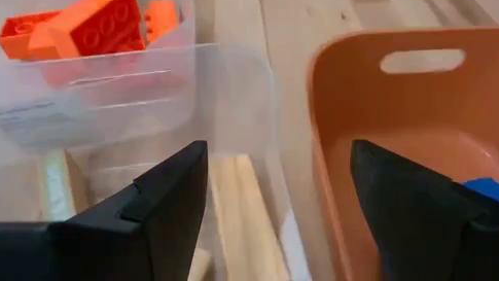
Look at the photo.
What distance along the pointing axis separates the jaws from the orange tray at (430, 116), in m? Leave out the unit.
0.095
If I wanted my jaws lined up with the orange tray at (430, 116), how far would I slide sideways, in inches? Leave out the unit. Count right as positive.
+4.1
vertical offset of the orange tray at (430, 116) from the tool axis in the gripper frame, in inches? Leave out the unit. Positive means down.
+1.0
